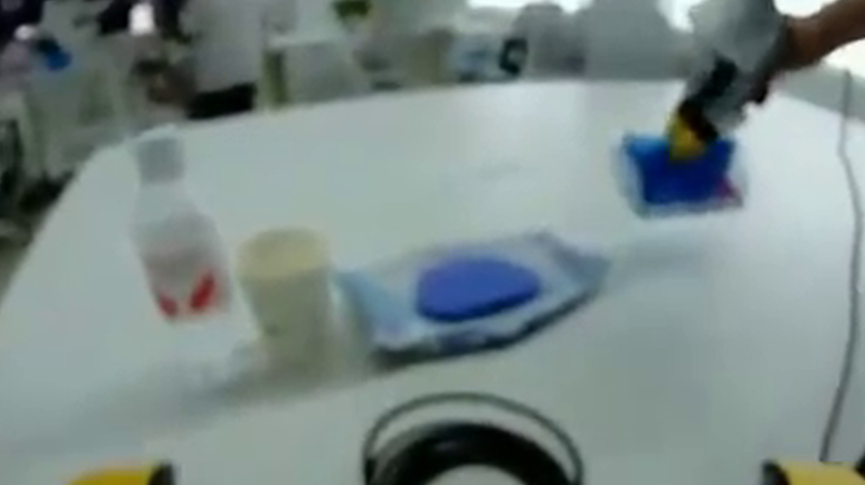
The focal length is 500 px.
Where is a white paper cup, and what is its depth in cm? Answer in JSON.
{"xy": [284, 262], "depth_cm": 32.0}
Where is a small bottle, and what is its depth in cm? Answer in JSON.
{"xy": [177, 243], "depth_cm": 26.4}
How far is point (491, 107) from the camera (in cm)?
108.4
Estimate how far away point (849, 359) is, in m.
0.334
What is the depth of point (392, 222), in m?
0.546
